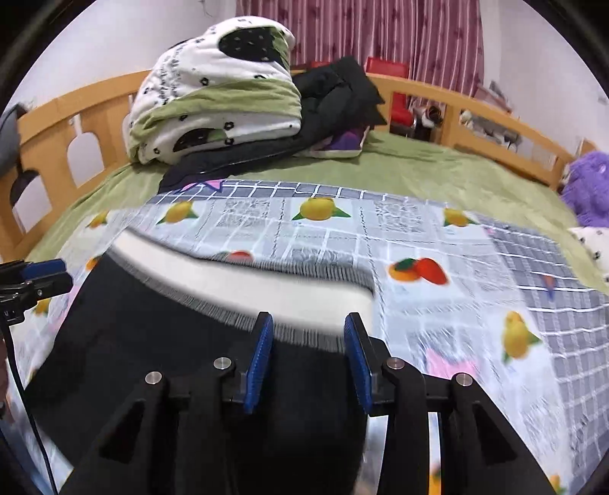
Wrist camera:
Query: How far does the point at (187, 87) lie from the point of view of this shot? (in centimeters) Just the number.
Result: 40.8
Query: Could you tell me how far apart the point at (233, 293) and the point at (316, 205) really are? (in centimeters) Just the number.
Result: 24.3
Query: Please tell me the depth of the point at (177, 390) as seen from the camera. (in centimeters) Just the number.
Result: 6.3
